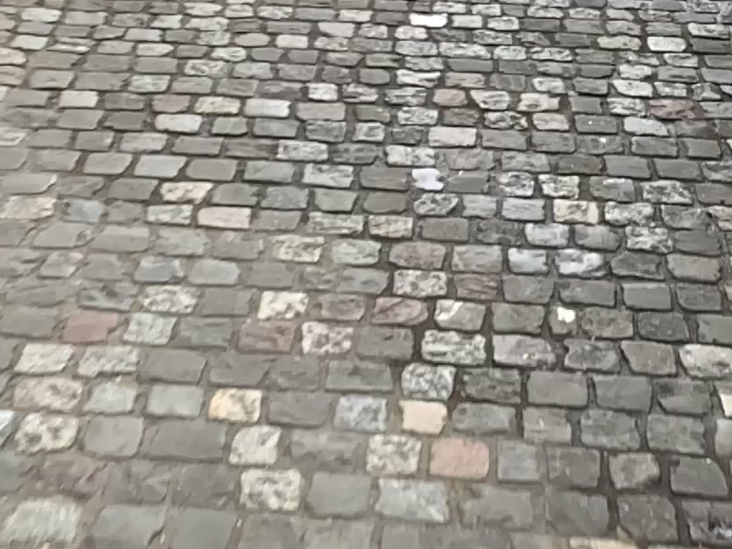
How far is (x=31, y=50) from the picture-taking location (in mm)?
3542

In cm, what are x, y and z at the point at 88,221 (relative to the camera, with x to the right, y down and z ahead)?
(-51, -10, 284)

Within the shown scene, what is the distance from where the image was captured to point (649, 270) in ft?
8.98

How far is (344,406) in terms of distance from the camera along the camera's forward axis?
2.33 metres

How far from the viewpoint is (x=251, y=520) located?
2.08m

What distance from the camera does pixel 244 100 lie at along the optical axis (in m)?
3.35

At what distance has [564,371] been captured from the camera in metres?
2.44

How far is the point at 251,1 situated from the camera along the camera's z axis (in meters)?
3.90

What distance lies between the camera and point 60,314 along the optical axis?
254 centimetres

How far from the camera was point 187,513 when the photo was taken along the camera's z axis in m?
2.09
